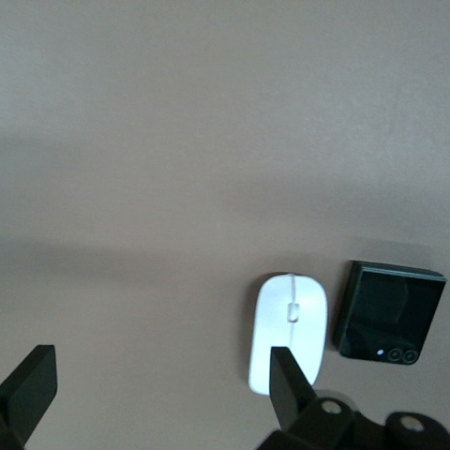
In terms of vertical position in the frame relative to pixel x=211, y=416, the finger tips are further up.
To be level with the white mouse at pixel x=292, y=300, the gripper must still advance 12.2 centimeters.
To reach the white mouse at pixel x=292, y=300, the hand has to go right.
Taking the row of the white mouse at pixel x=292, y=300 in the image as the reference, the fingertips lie below it.
